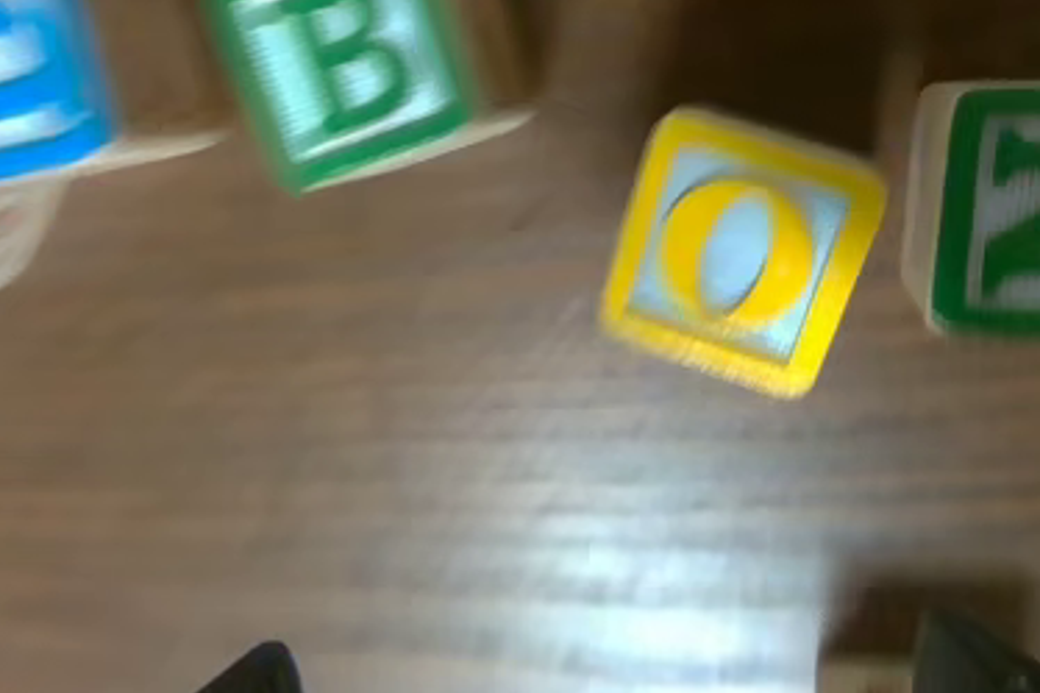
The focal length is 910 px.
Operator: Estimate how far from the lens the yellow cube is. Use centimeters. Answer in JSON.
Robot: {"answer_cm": 11.3}
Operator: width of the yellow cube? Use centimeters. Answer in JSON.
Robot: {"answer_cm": 2.9}
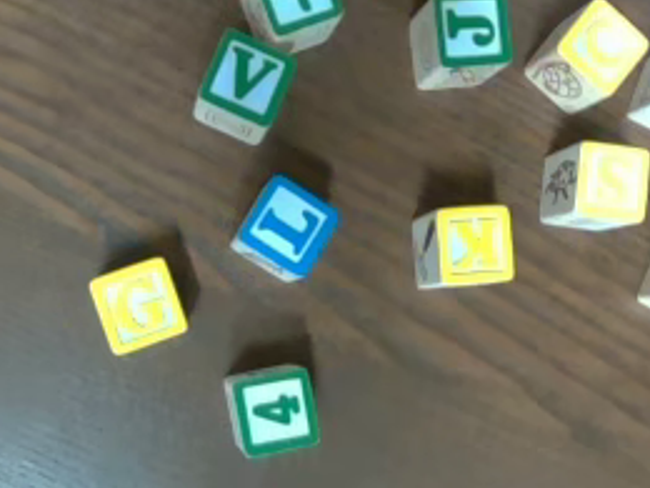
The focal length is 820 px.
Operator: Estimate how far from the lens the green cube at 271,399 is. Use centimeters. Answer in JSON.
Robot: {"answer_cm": 31.4}
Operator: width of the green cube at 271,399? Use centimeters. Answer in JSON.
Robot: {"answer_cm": 3.3}
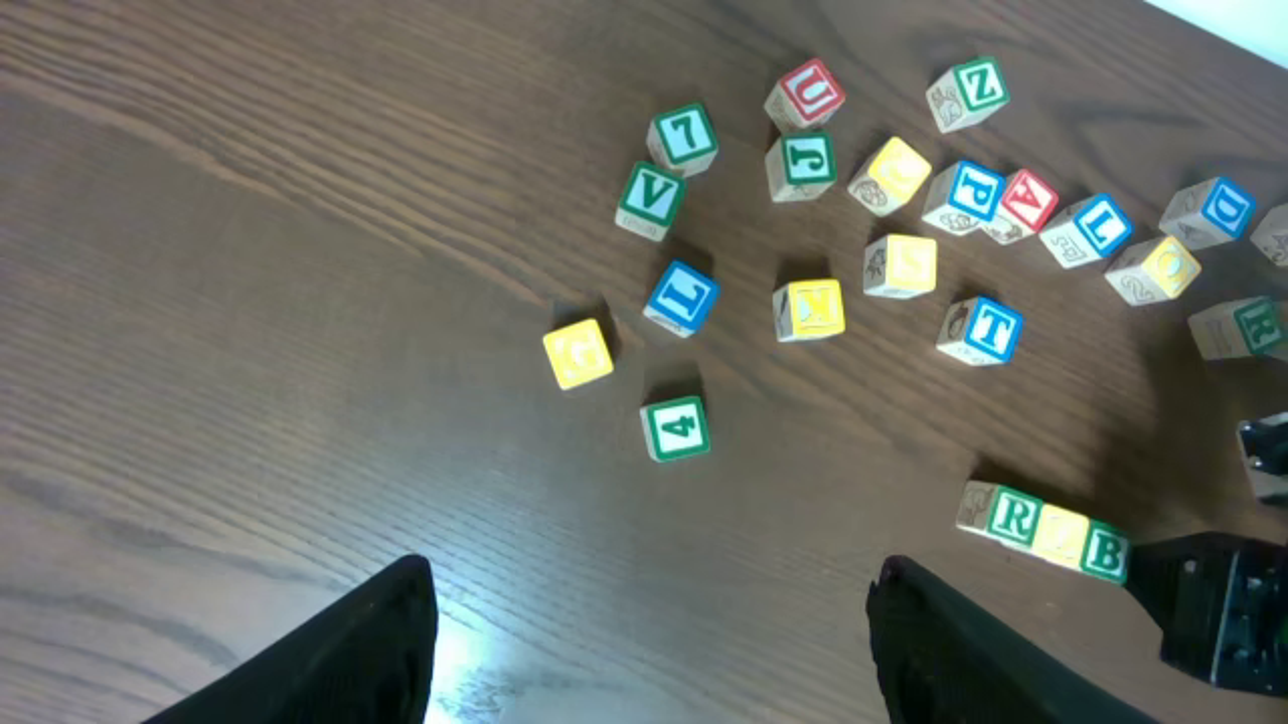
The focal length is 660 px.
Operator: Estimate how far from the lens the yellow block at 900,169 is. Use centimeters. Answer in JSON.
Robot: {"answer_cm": 37.8}
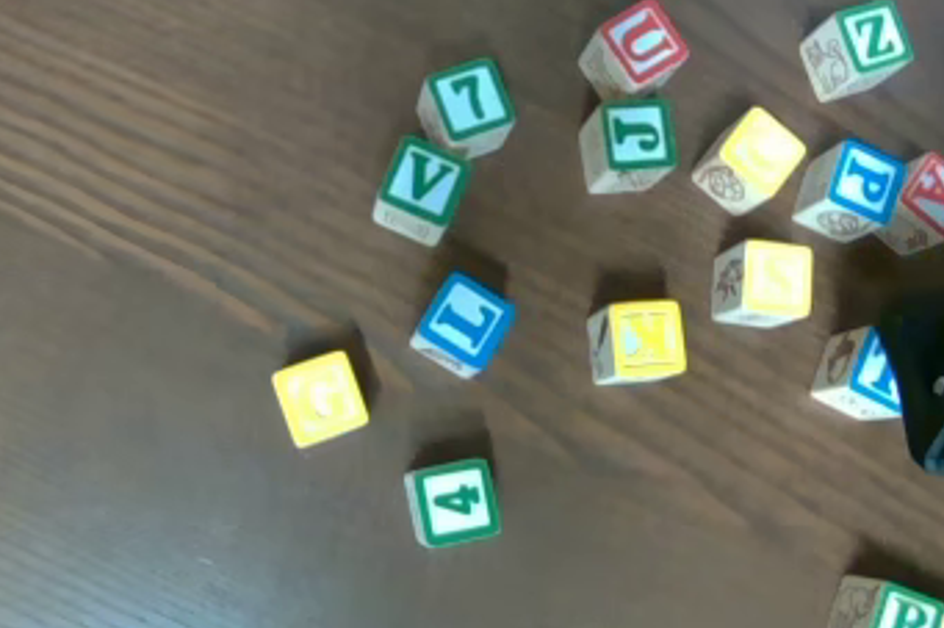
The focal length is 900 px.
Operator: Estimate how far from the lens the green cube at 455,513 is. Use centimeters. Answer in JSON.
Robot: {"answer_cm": 35.1}
